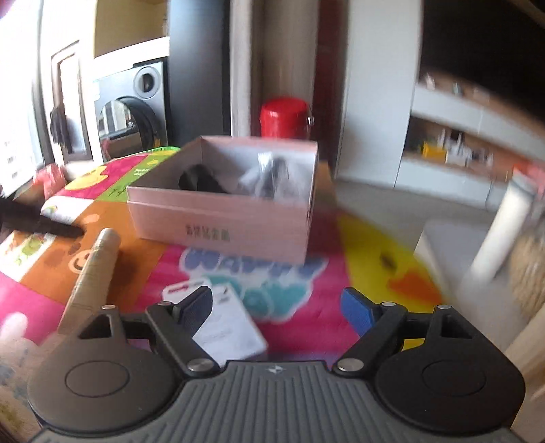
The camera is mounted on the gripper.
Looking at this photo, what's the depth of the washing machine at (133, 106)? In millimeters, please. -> around 1077 mm
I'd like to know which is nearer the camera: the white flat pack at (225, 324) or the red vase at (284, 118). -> the white flat pack
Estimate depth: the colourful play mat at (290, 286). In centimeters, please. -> around 22.6 cm
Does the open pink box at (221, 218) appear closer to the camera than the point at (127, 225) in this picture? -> yes
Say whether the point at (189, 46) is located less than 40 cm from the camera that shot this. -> no
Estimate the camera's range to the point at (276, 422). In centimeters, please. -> around 3.9 cm
